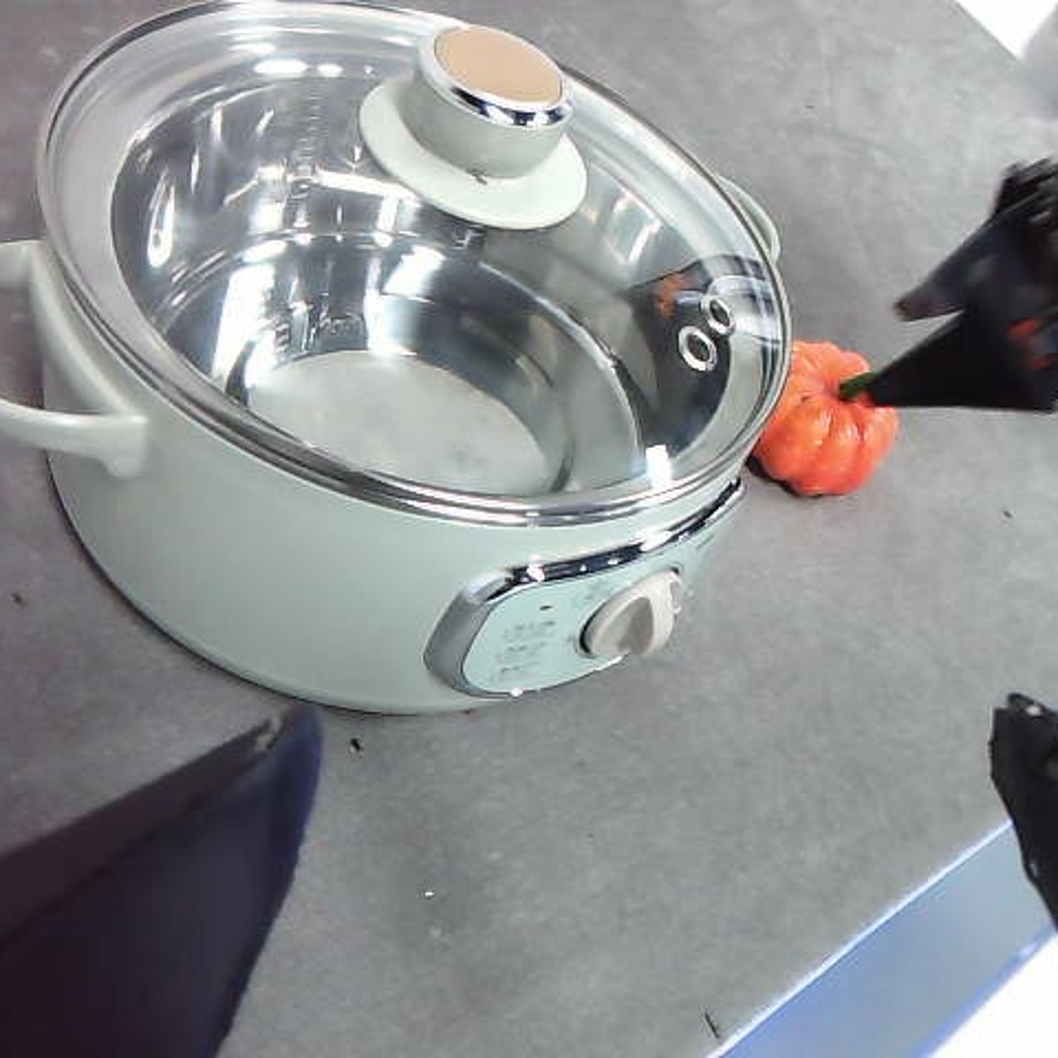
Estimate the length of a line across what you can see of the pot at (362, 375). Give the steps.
Physical size ≈ 23.7 cm
Opposite edges: (42, 133), (700, 569)
Size in pixels = √((700 − 42)² + (569 − 133)²) = 789 px
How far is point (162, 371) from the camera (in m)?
0.257
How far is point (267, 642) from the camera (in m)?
0.321
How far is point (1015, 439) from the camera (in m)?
0.626
